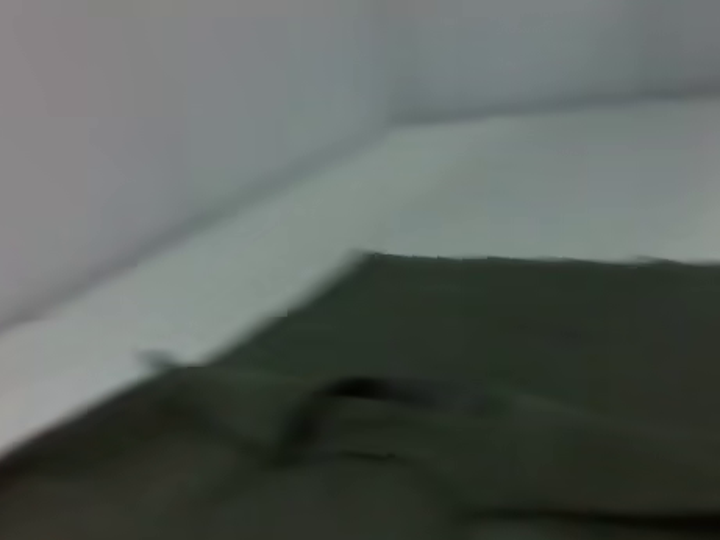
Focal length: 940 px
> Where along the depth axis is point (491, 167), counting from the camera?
104.6cm.
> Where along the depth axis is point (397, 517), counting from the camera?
45.4cm.
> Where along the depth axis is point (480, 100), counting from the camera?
128.1cm.
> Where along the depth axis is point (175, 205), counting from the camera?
110.0cm.
